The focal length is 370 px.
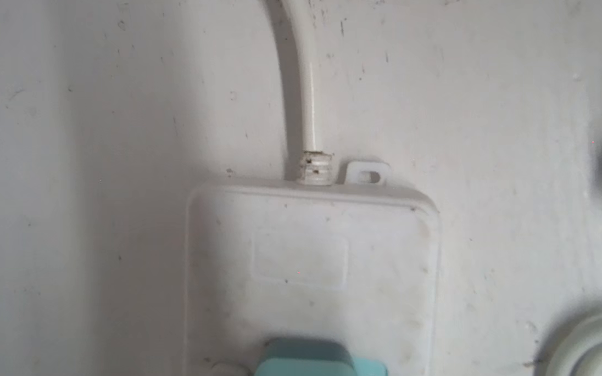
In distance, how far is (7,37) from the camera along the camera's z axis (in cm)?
16.9

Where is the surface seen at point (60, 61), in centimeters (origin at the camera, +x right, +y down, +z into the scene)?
(-10.6, -5.2, 16.2)

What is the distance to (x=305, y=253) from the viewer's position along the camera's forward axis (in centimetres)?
10.7

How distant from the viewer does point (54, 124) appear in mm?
166

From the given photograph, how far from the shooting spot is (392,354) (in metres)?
0.104

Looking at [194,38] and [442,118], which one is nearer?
[442,118]

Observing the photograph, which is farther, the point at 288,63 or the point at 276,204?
the point at 288,63

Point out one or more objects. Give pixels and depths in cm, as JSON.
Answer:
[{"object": "white power strip", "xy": [313, 263], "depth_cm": 10.7}]

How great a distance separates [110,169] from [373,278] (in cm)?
12.1

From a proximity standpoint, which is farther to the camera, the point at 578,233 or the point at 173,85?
the point at 173,85

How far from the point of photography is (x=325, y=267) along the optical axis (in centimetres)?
10.7

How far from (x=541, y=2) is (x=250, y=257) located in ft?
0.382

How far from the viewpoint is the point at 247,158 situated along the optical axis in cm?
14.3

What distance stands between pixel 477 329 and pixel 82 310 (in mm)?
166

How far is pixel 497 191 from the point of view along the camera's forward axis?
0.122 metres

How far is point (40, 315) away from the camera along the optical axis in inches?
6.96

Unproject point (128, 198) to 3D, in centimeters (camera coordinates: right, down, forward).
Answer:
(-7.4, 0.4, 15.9)

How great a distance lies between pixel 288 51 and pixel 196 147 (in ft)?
0.165
